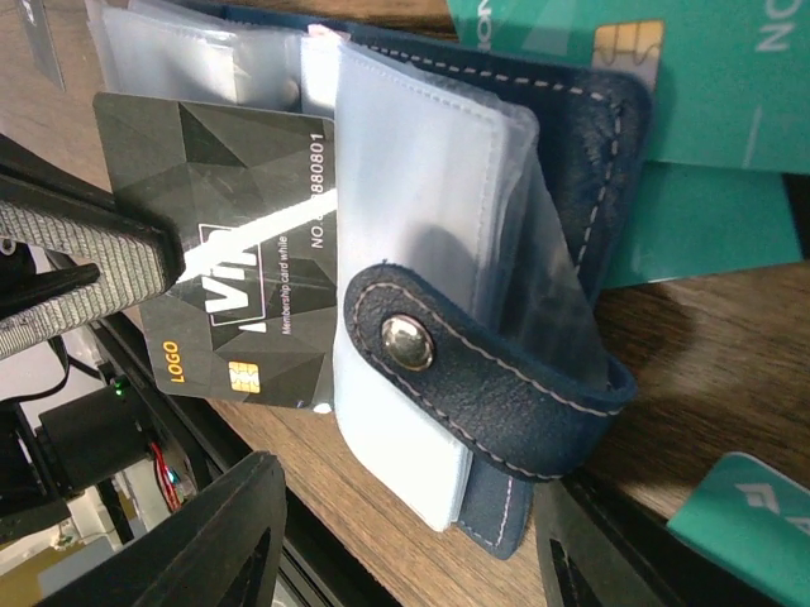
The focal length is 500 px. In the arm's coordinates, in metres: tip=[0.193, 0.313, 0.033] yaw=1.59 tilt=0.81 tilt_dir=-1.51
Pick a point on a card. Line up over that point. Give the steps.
Card: at (237, 177)
Where the gripper would land: (444, 457)
Gap right in the image ≈ -0.057 m
Gap up in the image ≈ 0.049 m
Image right, in the arm's axes = (cos(yaw), sin(yaw)) = (cos(1.59), sin(1.59)) = (-0.019, 1.000)
Image up, in the arm's axes = (-sin(yaw), cos(yaw)) = (-1.000, -0.019)
Move = gap right × image right + gap up × image up = -0.057 × (-0.019, 1.000) + 0.049 × (-1.000, -0.019) = (-0.048, -0.058) m
New position = tip + move = (0.193, 0.313) + (-0.048, -0.058) = (0.145, 0.255) m
Distance to move = √((-0.048)² + (-0.058)²) = 0.075 m
Already lined up (within 0.02 m)? 0.075 ≥ 0.02, so no
